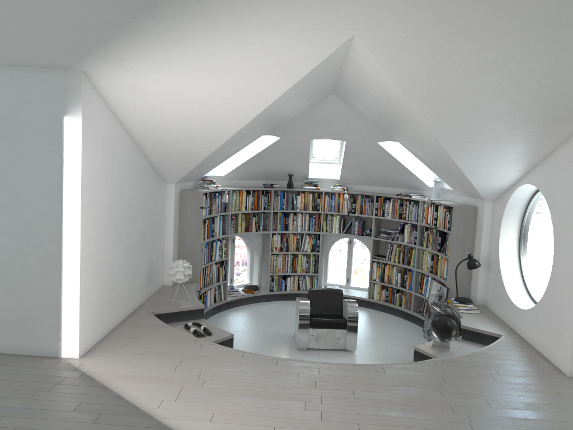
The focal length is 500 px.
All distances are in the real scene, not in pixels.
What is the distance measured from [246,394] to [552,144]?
388 centimetres

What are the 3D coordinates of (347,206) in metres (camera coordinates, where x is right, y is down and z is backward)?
(1.08, 0.12, -8.78)

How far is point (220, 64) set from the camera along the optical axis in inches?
162

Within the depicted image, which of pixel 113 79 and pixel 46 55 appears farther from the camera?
pixel 113 79

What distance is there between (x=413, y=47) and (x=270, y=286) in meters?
6.04

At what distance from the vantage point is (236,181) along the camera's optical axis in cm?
872

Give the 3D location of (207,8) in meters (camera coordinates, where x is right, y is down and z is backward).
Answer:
(-0.55, -1.34, -3.46)

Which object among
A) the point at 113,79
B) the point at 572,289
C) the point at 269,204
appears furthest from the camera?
the point at 269,204

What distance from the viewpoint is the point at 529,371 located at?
480 centimetres

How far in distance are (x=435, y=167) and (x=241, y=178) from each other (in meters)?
3.36

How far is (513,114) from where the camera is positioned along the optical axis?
4571mm

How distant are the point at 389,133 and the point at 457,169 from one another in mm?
1317

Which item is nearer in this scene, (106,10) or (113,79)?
(106,10)

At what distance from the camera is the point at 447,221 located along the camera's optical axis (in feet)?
24.4

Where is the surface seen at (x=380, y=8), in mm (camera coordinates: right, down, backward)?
(633, -1293, -3352)

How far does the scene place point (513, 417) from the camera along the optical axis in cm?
391

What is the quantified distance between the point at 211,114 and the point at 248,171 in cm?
358

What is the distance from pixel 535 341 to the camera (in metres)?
5.43

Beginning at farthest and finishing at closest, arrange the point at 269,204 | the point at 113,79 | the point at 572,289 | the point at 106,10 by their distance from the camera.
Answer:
the point at 269,204, the point at 572,289, the point at 113,79, the point at 106,10

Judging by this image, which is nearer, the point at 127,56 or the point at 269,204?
the point at 127,56

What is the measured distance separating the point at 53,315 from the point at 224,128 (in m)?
2.44

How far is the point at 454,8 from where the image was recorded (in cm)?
330

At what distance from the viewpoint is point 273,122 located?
6.44m
